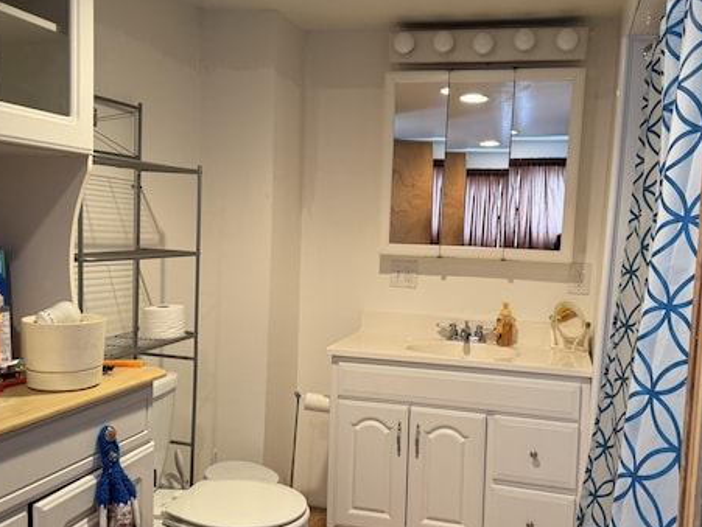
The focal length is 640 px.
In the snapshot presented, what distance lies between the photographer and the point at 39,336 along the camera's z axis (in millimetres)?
1475

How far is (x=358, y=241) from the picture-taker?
10.0 feet

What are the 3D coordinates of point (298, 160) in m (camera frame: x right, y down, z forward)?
(-0.25, -0.48, 3.06)

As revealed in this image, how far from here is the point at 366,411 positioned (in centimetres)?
256

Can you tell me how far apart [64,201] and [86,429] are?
1.89 ft

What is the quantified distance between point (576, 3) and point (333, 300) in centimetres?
164

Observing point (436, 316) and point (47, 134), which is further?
point (436, 316)

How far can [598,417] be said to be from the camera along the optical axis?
1.91 metres

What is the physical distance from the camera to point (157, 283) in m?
2.63

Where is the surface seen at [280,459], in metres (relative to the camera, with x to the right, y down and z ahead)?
(-0.33, 0.92, 3.02)

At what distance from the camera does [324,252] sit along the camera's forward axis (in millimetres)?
3100

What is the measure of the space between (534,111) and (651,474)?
6.49ft

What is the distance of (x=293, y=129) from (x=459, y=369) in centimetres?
134

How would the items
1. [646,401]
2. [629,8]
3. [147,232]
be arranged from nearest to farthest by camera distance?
[646,401]
[629,8]
[147,232]

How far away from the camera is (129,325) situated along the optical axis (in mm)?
2441

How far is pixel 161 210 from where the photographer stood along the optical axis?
262cm

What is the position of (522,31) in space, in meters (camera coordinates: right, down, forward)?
(0.71, -0.96, 2.67)

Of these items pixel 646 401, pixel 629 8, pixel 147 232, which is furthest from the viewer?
pixel 147 232

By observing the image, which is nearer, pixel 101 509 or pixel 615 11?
pixel 101 509

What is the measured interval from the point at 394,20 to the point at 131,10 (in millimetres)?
1085

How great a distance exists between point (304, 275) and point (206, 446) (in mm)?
904

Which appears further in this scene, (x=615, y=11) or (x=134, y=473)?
(x=615, y=11)

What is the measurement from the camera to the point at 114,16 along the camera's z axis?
2.31 meters
